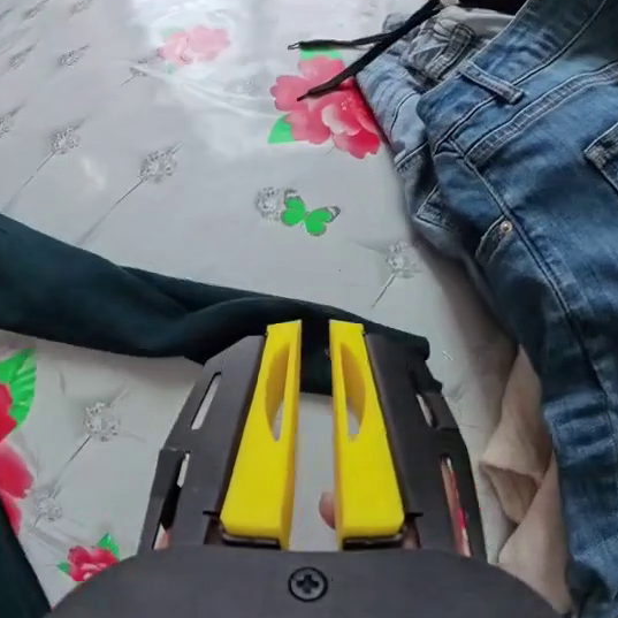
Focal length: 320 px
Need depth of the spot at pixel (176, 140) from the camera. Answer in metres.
Around 0.293 metres.
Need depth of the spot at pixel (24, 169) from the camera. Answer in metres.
Around 0.270 metres.
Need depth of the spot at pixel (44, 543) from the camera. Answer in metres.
Around 0.215 metres.
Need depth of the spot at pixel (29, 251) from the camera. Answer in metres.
Around 0.239 metres.
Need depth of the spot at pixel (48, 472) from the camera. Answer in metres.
Around 0.230 metres.
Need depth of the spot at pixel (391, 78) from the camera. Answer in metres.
Around 0.342 metres.
